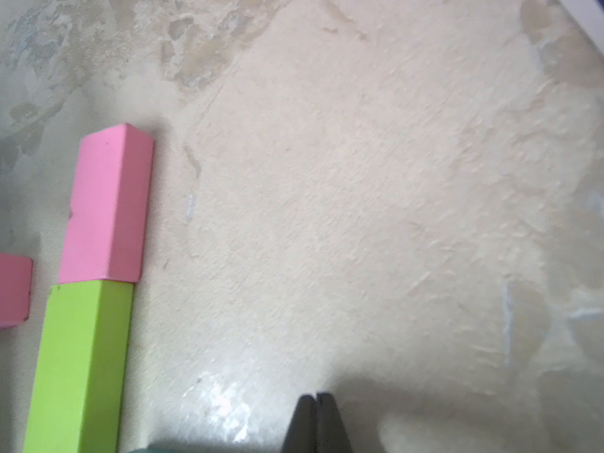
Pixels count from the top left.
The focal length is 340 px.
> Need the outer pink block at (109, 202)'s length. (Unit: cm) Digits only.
5.9
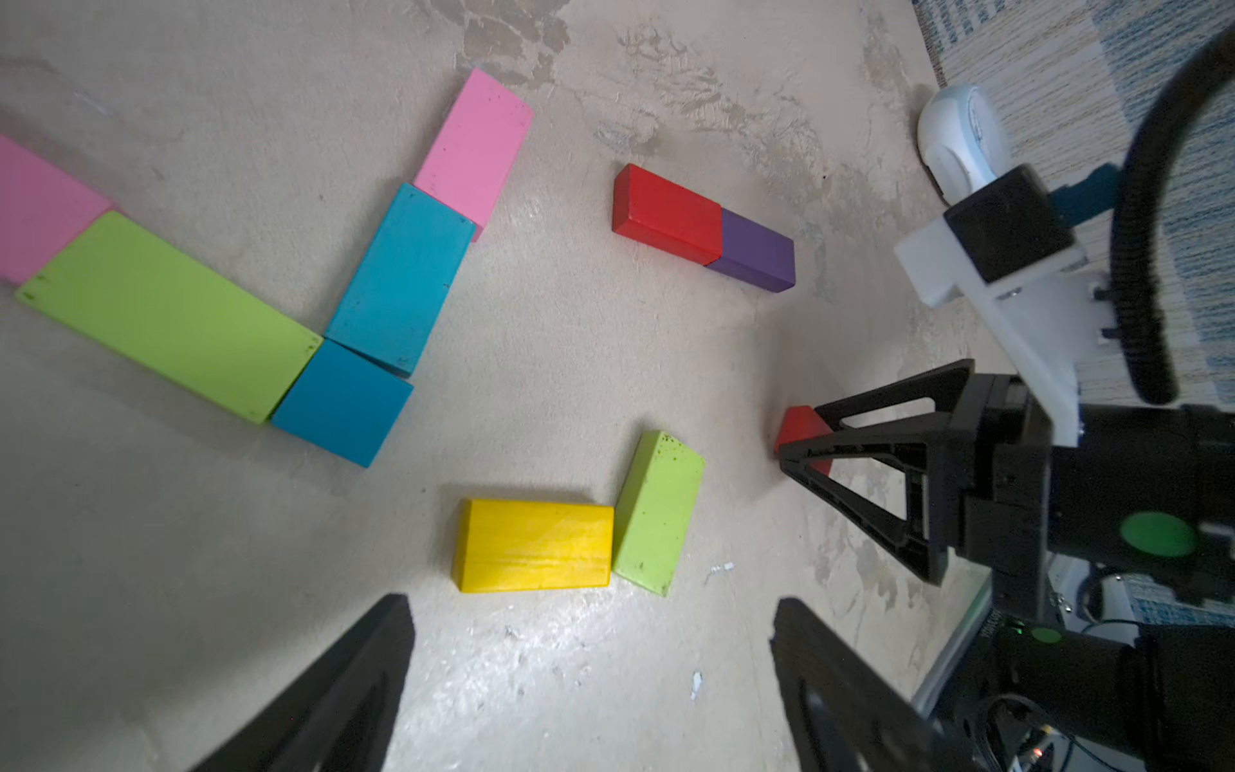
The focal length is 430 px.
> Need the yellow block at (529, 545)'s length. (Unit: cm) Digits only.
5.9
